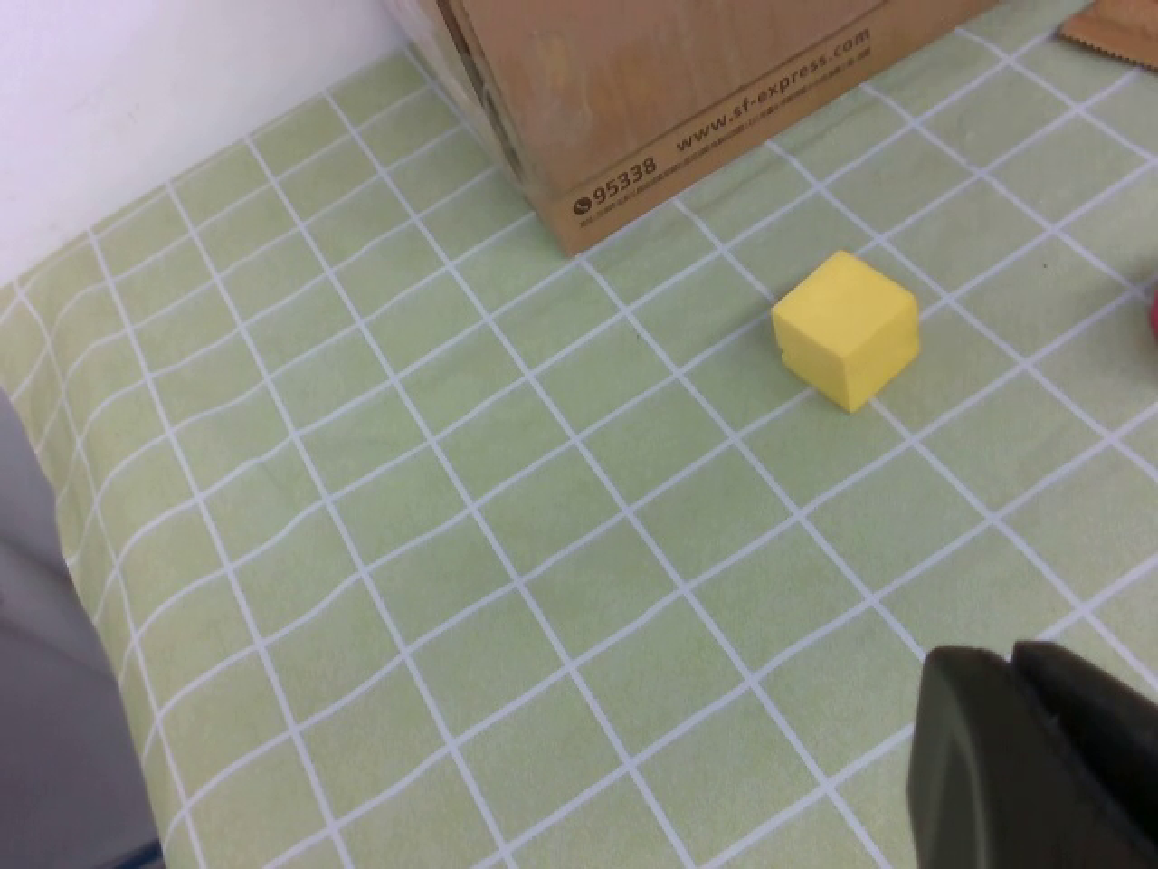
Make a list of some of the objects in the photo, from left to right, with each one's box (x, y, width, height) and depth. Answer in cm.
- brown cardboard box: [385, 0, 612, 253], 42.3 cm
- yellow cube: [773, 252, 146, 161], 38.0 cm

